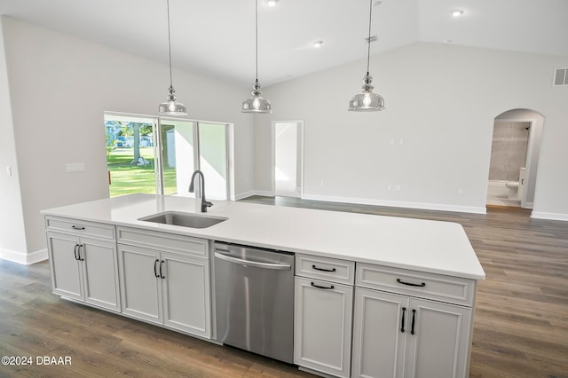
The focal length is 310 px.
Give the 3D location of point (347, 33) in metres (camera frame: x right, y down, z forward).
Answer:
(1.12, -2.76, 5.47)

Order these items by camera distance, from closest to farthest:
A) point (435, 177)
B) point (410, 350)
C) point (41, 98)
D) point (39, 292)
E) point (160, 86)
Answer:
1. point (410, 350)
2. point (39, 292)
3. point (41, 98)
4. point (160, 86)
5. point (435, 177)

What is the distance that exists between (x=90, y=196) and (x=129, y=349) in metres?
2.83

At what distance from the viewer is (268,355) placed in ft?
6.79

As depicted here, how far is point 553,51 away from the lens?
5723 millimetres

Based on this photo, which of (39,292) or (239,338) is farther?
(39,292)

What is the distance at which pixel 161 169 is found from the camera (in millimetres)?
5445

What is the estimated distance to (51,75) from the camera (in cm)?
378

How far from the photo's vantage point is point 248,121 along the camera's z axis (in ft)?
27.2

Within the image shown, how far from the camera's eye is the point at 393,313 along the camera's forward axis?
1.71 metres

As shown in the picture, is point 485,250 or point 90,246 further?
point 485,250

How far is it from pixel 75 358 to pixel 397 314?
2175 millimetres

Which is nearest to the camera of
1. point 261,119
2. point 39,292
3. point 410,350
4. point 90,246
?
point 410,350

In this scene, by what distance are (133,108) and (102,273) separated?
3110mm

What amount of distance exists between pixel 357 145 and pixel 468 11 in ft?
11.1

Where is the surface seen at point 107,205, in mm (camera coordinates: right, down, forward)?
(-1706, 159, 2992)

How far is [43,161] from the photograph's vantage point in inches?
149

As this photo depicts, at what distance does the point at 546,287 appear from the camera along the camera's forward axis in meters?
3.25

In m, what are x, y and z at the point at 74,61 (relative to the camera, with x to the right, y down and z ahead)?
(-2.71, -1.65, 4.00)

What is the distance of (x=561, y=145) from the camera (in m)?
5.98

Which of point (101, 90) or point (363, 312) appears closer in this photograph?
point (363, 312)

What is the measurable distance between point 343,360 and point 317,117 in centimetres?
664

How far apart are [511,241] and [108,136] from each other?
6.31 metres
